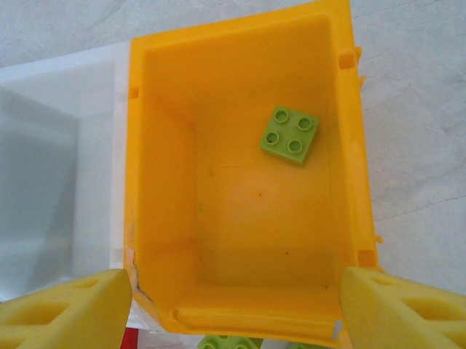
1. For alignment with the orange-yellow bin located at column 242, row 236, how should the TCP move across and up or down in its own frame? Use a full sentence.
To line the gripper up with the orange-yellow bin located at column 242, row 236 in its own frame, it should move 7 millimetres to the right and 60 millimetres down.
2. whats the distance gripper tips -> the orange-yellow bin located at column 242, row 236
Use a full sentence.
The separation between the fingertips and the orange-yellow bin located at column 242, row 236 measures 117 millimetres.
